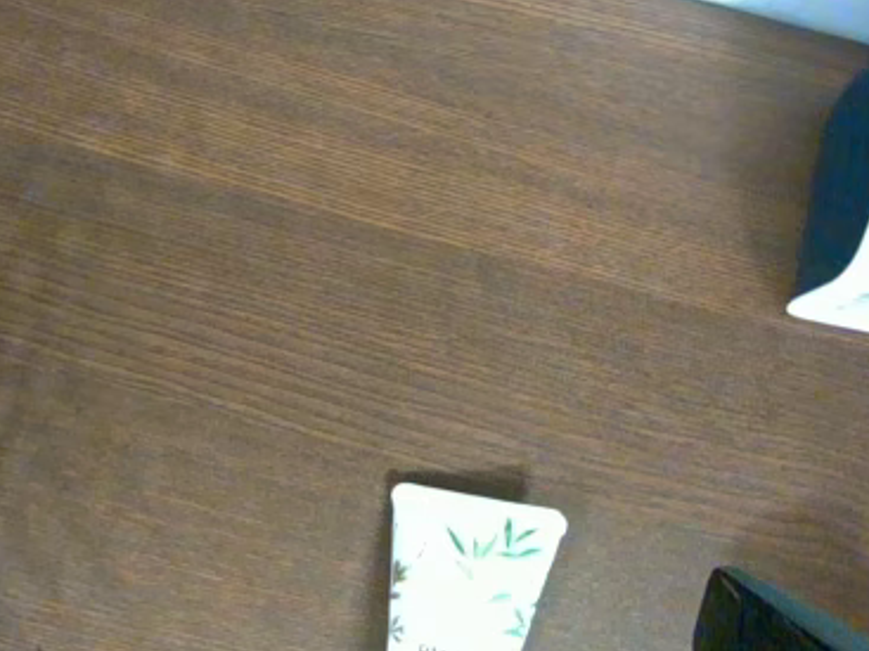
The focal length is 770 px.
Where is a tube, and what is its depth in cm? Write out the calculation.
Position in the image: (472, 543)
Edges: (390, 625), (527, 632)
Apparent size = √((527 − 390)² + (632 − 625)²) = 137 px
Actual size ≈ 5.8 cm
Depth = focal length × actual size ÷ apparent size = 770 × 5.8 ÷ 137 = 32.6 cm
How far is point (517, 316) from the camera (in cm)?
36.5
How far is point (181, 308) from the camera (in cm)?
36.1
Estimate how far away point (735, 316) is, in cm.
36.7
